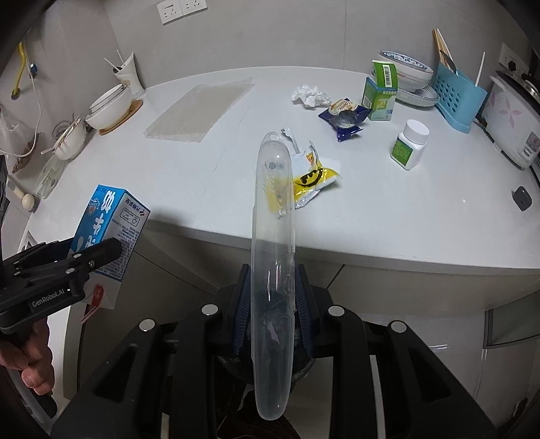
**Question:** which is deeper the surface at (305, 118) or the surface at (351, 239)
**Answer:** the surface at (305, 118)

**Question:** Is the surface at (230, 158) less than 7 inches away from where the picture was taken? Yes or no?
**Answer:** no

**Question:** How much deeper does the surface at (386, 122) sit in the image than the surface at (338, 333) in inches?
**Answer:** 10 inches

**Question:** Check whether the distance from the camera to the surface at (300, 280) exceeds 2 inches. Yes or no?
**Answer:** yes

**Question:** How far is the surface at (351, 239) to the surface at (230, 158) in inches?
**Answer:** 8 inches

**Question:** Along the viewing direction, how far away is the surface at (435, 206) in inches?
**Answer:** 9 inches

